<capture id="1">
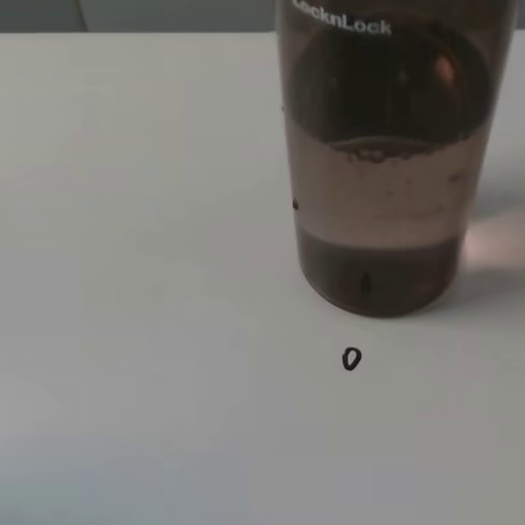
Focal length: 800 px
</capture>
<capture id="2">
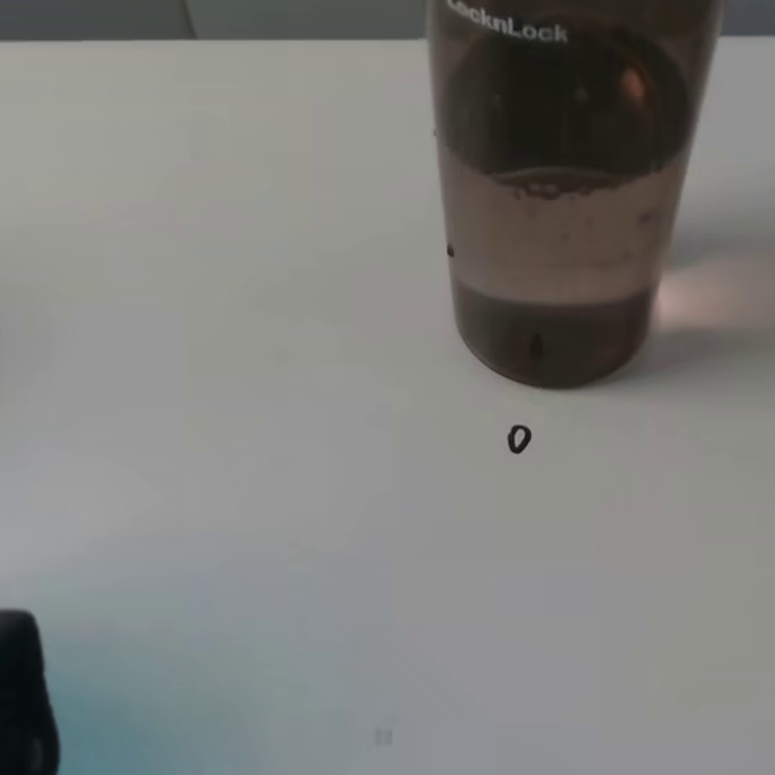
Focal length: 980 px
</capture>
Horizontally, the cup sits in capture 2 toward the right.
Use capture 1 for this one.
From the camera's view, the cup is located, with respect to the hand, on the right.
